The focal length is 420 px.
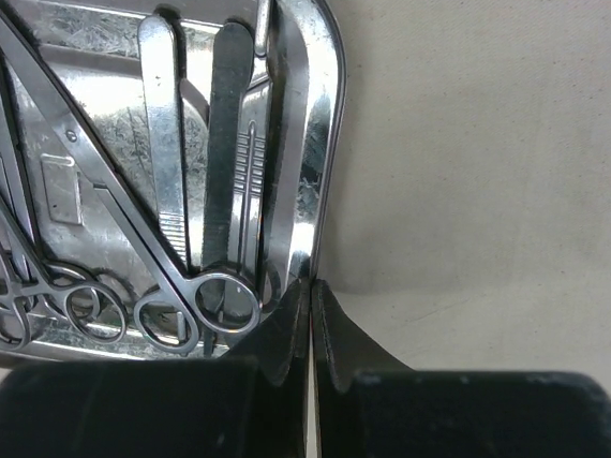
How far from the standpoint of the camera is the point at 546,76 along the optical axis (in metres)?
0.117

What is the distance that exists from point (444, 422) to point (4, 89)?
0.148 m

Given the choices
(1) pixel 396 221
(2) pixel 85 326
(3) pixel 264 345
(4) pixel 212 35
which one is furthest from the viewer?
(2) pixel 85 326

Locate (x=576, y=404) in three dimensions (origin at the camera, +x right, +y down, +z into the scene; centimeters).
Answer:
(2.0, 1.3, 3.1)

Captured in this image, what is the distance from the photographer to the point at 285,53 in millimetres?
113

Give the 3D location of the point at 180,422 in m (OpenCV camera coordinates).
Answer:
(-0.009, 0.014, 0.031)

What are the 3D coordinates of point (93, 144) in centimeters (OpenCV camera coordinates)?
(-6.4, -2.6, 12.9)

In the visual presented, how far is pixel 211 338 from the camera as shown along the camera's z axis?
164 millimetres

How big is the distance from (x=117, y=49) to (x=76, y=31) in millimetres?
13

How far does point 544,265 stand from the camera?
0.461ft

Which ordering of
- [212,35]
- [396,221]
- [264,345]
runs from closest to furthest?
[264,345] < [212,35] < [396,221]

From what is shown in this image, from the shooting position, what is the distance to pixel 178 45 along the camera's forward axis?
0.381 ft

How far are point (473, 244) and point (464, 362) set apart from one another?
0.052 metres

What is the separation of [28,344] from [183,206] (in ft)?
0.346

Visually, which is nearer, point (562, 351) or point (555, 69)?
point (555, 69)

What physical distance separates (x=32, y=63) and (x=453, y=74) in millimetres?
121

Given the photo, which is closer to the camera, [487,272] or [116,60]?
[116,60]

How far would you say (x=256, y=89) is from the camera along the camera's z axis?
0.377 feet

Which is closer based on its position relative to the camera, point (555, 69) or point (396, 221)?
point (555, 69)

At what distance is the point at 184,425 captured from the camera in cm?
3.1

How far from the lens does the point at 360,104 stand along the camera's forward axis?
0.414ft

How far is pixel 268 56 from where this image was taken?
4.45 inches

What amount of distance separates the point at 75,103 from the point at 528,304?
16.3 centimetres
